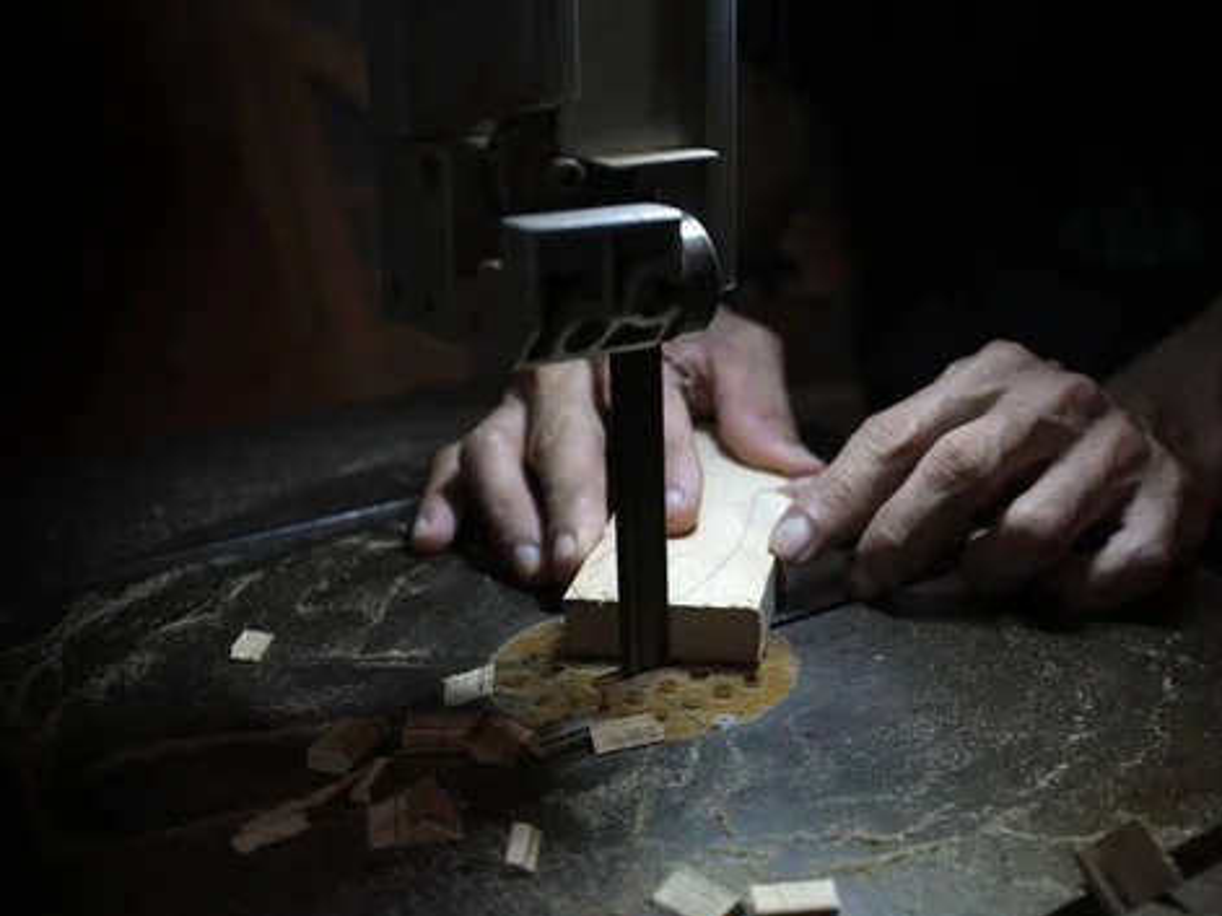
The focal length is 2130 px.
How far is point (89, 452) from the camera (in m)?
0.747
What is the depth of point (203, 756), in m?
0.597
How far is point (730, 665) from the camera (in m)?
0.640
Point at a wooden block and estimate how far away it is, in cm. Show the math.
Pixel: (696, 572)
Opposite edges: (577, 655), (787, 496)
Span in pixels = sqrt((787 - 577)^2 + (655 - 496)^2) = 263 px
True span ≈ 8.0 cm
Distance from the camera = focal length * true span / span in pixels = 2130 * 8.0 / 263 = 64.8 cm
